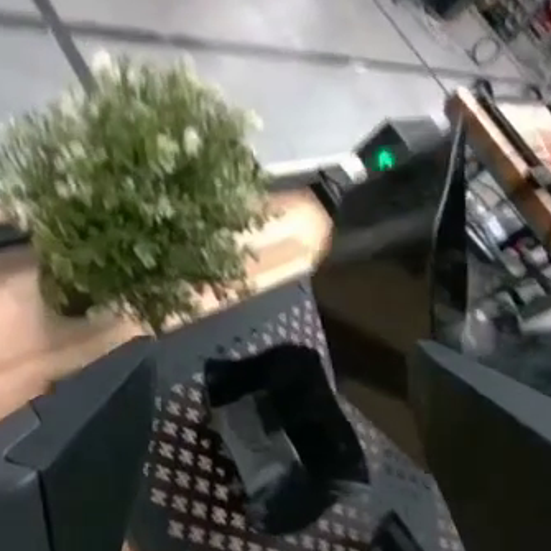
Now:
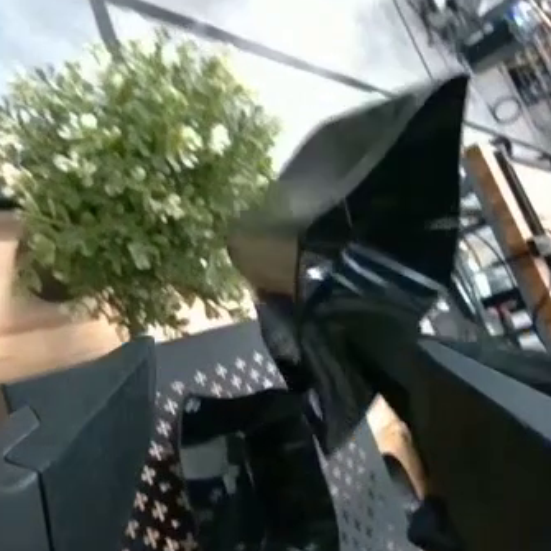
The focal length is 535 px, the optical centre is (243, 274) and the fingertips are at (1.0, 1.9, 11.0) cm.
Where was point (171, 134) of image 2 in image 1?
[149, 145]
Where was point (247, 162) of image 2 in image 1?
[222, 154]
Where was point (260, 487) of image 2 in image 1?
[293, 433]
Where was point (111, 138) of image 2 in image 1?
[99, 161]
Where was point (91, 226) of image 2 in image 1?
[98, 239]
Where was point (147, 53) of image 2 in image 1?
[114, 80]
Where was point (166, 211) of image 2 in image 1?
[160, 212]
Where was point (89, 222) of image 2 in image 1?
[96, 236]
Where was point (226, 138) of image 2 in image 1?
[197, 139]
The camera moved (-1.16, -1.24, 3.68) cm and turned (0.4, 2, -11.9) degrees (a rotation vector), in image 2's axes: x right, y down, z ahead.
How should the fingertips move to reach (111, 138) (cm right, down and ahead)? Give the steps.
Same point in image 1: (99, 161)
Lens distortion: small
Corrected for the turn = (99, 161) rotated by (-0.4, -2, 11.9) degrees = (106, 134)
Shift in x = 106 − 111 = -5 px, too small to triangulate
Depth ≈ 26.2 cm
Right of the camera = (x − centre x) × depth / focal length = (111 − 243) × 26.2 / 535 = -6.5 cm
Down from the camera = (y − centre y) × depth / focal length = (138 − 274) × 26.2 / 535 = -6.7 cm
Offset = (right, down, depth) − fingertips = (-6.5, -6.7, 26.2) − (1.0, 1.9, 11.0) = (-7.5, -8.6, 15.2) cm
If I closed now, would that point be between the fingertips? no
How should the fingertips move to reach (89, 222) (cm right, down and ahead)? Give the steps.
Same point in image 1: (96, 236)
Lens distortion: small, but the point shifts too little to triangulate reliably
Depth ≈ 26.5 cm
Right of the camera = (x − centre x) × depth / focal length = (89 − 243) × 26.5 / 535 = -7.6 cm
Down from the camera = (y − centre y) × depth / focal length = (222 − 274) × 26.5 / 535 = -2.6 cm
Offset = (right, down, depth) − fingertips = (-7.6, -2.6, 26.5) − (1.0, 1.9, 11.0) = (-8.6, -4.5, 15.5) cm
If I closed now, would that point be between the fingertips? no
